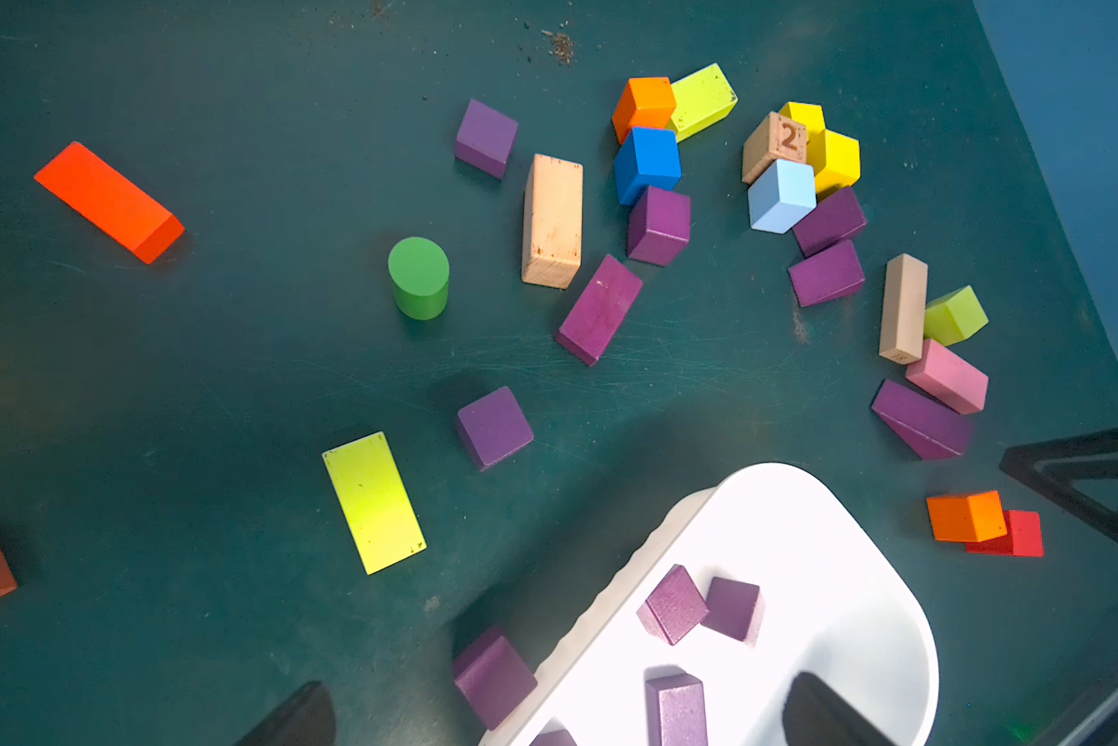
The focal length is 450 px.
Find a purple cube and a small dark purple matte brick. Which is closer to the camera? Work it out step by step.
Purple cube: at (488, 130), depth: about 26.0 cm
Small dark purple matte brick: at (492, 674), depth: about 21.1 cm
Comparison: 21.1 < 26.0
Answer: small dark purple matte brick
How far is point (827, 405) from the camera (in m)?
0.320
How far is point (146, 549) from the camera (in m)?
0.205
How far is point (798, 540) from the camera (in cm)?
26.5
